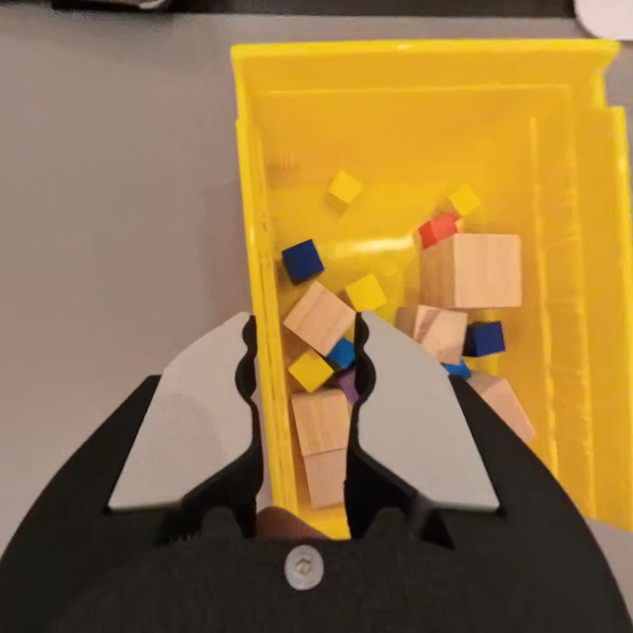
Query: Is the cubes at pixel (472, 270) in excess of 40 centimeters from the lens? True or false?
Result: false
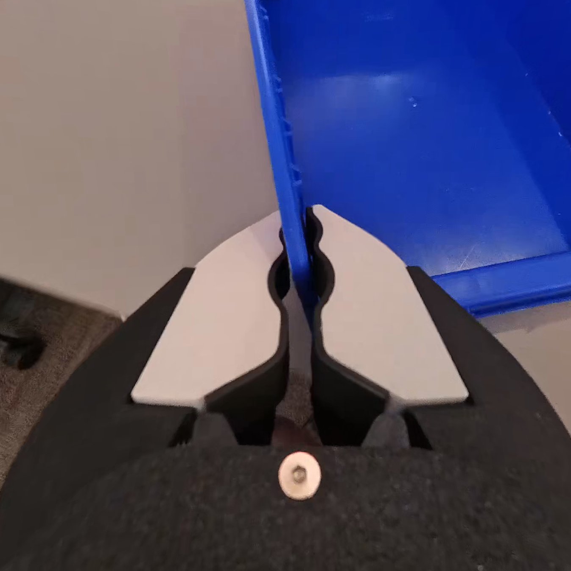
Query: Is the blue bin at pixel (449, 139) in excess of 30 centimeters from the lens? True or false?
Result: false
